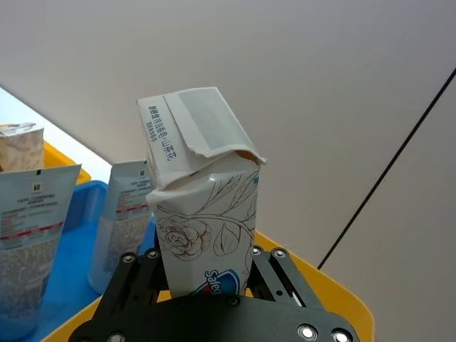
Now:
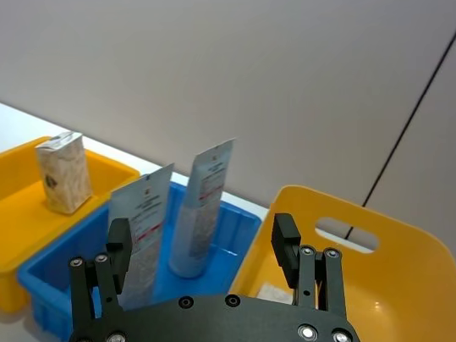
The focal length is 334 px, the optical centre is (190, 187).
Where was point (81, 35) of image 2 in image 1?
[84, 39]
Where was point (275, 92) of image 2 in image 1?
[250, 126]
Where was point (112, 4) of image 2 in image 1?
[115, 14]
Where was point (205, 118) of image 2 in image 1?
hidden
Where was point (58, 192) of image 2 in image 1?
hidden
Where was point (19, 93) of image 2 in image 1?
[22, 83]
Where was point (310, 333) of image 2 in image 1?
on the gripper
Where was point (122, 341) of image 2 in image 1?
on the gripper
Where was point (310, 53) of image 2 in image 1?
[288, 93]
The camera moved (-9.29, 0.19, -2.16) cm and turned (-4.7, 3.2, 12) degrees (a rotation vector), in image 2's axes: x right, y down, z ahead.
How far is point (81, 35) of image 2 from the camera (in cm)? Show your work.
Match in image 1: (84, 39)
Lens distortion: small
With the camera's turn undone = (84, 39) rotated by (4.7, -3.2, -12) degrees = (25, 31)
Parallax in x = 25 - 81 = -56 px
Pixels from centre = 25 - 190 = -165 px
Depth = (focal length * move right - pixels from centre * move ahead) / parallax = (334 * (-9.29) - (-165) * (-2.16)) / (-56) = (-3102.86 - 356.4) / (-56) = -3459.26 / (-56) = 61.8 cm
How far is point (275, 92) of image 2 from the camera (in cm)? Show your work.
Match in image 1: (250, 126)
Lens distortion: small
With the camera's turn undone = (250, 126) rotated by (4.7, -3.2, -12) degrees = (215, 89)
Parallax in x = 215 - 275 = -60 px
Pixels from centre = 215 - 190 = 25 px
Depth = (focal length * move right - pixels from centre * move ahead) / parallax = (334 * (-9.29) - 25 * (-2.16)) / (-60) = (-3102.86 - (-54)) / (-60) = -3048.86 / (-60) = 50.8 cm
